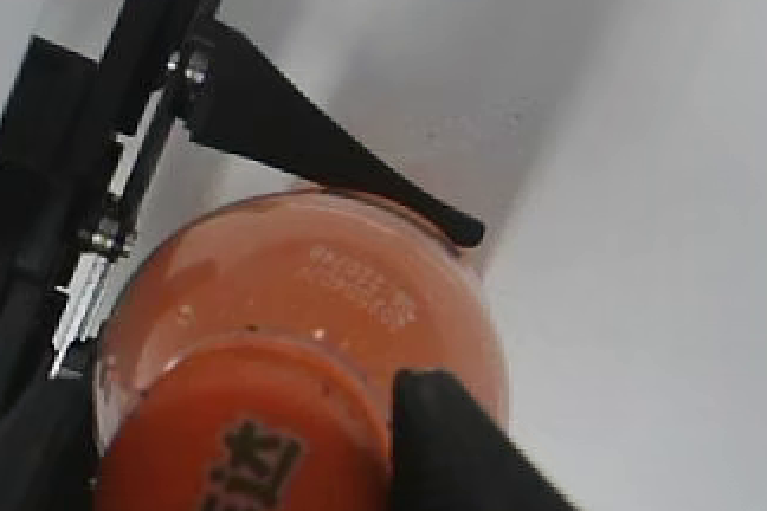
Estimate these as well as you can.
### How far away from the fingertips is the orange cap located at [245, 474]?
The gap is 1.2cm.

